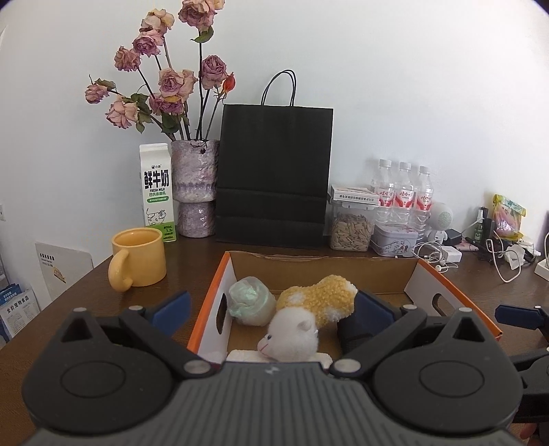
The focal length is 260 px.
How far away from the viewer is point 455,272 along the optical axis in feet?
1.62

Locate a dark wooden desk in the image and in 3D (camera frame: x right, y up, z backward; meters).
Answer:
(192, 253), at (-0.174, -0.052, -0.532)

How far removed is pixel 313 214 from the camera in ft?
1.89

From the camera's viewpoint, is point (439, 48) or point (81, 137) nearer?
point (439, 48)

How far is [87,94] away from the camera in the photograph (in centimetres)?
43.3

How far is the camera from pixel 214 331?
0.25 m

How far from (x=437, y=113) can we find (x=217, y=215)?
2.235ft

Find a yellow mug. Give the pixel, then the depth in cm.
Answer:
[139, 258], 37.1 cm

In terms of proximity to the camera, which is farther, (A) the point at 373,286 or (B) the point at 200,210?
(B) the point at 200,210

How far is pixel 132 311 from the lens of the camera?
0.09m

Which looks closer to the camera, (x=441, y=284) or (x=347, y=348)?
(x=347, y=348)

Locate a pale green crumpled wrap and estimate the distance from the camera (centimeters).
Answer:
[252, 300], 29.8 centimeters

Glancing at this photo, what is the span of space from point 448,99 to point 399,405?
83.3cm

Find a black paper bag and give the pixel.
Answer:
(274, 171)

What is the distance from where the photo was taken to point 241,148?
555mm

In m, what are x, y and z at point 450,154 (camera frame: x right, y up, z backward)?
(0.530, 0.223, -0.609)

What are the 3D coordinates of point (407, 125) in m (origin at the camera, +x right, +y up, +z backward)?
(0.372, 0.287, -0.599)

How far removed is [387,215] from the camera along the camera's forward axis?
0.63 metres

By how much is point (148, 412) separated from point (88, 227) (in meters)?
0.97

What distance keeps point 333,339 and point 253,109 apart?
1.605ft

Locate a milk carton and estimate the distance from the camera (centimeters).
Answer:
(158, 192), 53.5 centimeters

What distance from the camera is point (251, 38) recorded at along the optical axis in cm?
55.5
